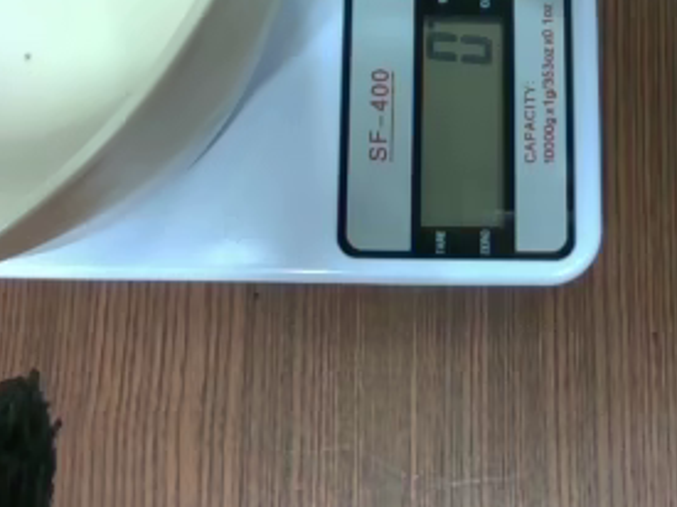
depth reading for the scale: 7.5in
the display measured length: 2.0in
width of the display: 0.8in
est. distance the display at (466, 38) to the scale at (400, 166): 1.4in
